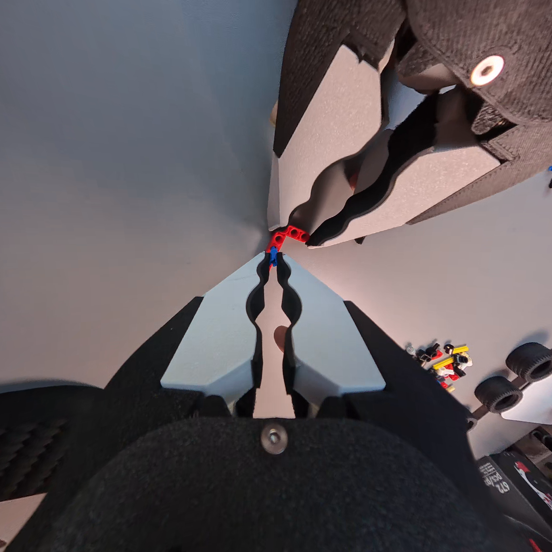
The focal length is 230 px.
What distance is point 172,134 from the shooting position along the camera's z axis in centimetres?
12.7

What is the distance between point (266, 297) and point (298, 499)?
0.480 ft

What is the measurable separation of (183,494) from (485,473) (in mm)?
591

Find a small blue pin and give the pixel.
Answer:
(272,259)

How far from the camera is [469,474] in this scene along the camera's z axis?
0.157 ft

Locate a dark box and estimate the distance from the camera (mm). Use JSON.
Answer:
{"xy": [507, 492], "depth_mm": 365}

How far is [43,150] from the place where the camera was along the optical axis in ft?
0.399

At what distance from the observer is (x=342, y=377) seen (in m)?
0.066

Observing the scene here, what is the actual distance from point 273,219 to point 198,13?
99mm

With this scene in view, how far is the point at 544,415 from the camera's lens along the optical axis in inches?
14.07

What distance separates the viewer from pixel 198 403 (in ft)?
0.197

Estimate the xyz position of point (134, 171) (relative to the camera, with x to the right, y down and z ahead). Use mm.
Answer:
(-81, -60, 132)

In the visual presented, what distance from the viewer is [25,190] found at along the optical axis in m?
0.128

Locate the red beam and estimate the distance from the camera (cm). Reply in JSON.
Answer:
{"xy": [288, 234], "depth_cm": 15.7}

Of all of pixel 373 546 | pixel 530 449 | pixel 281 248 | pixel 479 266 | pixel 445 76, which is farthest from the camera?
pixel 530 449

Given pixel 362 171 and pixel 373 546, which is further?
pixel 362 171

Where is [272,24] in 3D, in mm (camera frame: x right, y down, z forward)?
(-2, -122, 113)

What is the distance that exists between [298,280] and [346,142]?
57 millimetres

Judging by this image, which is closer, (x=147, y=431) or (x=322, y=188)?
(x=147, y=431)

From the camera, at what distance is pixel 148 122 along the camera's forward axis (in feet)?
0.404
